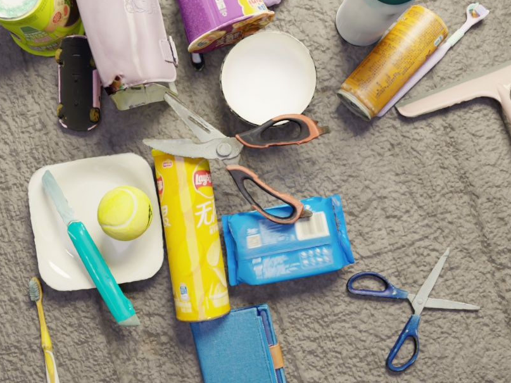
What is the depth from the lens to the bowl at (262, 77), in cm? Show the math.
Edges: (220, 77), (316, 77)
Real size parallel to the image plane ≈ 11.9 cm
Size in the image = 316 − 220 = 96 px
Focal length ≈ 580 px
Distance from the camera = focal length × real size ÷ size in the image = 580 × 11.9 ÷ 96 = 71.9 cm
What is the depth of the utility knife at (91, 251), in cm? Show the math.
Edges: (42, 176), (131, 325)
Real size parallel to the image plane ≈ 21.5 cm
Size in the image = √((131 − 42)² + (325 − 176)²) = 174 px
Distance from the camera = focal length × real size ÷ size in the image = 580 × 21.5 ÷ 174 = 71.7 cm
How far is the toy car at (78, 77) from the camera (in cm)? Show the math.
Edges: (77, 35), (79, 131)
Real size parallel to the image plane ≈ 12.3 cm
Size in the image = √((79 − 77)² + (131 − 35)²) = 96 px
Distance from the camera = focal length × real size ÷ size in the image = 580 × 12.3 ÷ 96 = 74.3 cm
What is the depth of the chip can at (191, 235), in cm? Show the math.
Edges: (180, 157), (205, 320)
Real size parallel to the image plane ≈ 20.5 cm
Size in the image = √((205 − 180)² + (320 − 157)²) = 165 px
Distance from the camera = focal length × real size ÷ size in the image = 580 × 20.5 ÷ 165 = 72.1 cm
